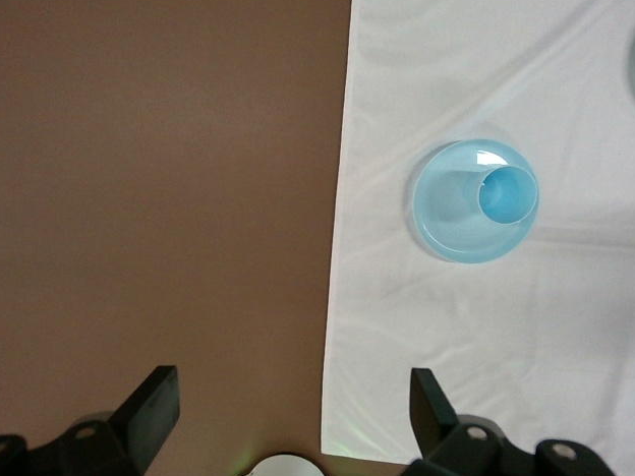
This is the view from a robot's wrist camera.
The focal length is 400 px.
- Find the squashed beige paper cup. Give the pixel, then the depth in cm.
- not visible
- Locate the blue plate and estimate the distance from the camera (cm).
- x=439, y=211, 60 cm
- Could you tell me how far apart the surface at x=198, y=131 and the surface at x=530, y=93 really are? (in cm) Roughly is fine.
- 49 cm
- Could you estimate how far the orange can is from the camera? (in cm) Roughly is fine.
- not in this picture
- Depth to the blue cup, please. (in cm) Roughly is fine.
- 57 cm
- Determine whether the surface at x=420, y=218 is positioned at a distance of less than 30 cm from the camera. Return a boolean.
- false
